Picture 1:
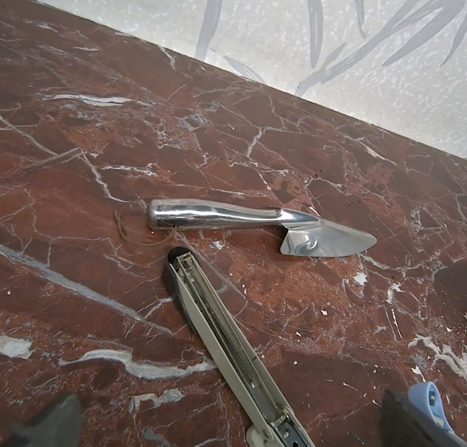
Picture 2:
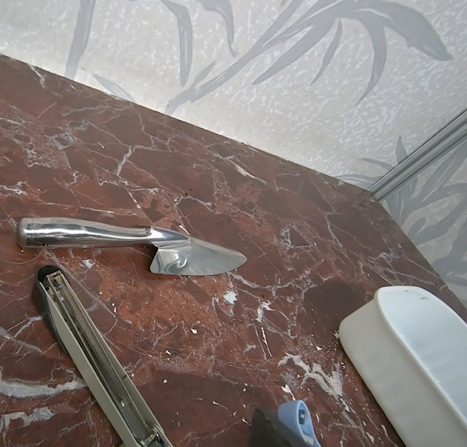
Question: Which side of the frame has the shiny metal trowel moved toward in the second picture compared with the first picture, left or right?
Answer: Left

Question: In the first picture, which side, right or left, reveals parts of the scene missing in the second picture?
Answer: Left

